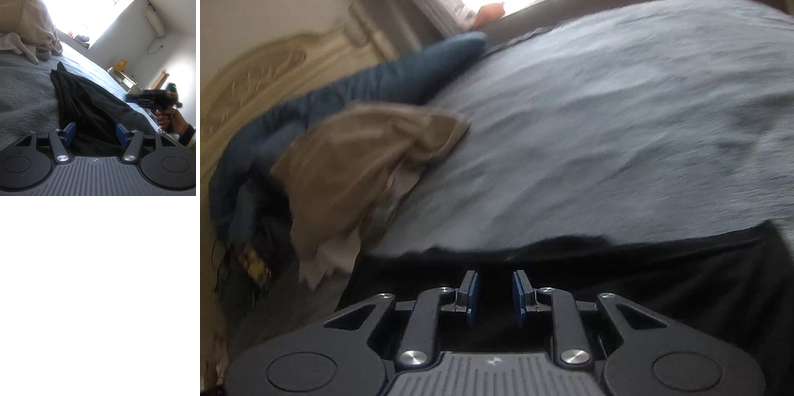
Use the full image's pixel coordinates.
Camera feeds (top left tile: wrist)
Comparing the surface at x=33, y=137 with the air conditioner at x=154, y=22, the object at greater depth is the air conditioner at x=154, y=22.
The camera sees the surface at x=129, y=28 at a depth of 2.08 m.
From the lens, the surface at x=168, y=22 is about 1.97 m away.
The direct distance between the air conditioner at x=154, y=22 and the surface at x=94, y=15 works out to 1.42 m.
Depth comparison of the surface at x=80, y=39 and the surface at x=40, y=111: the farther is the surface at x=80, y=39.
The z-distance from the camera to the surface at x=93, y=160 is 0.06 m.
In this image, the depth of the surface at x=94, y=15 is roughly 2.11 m.
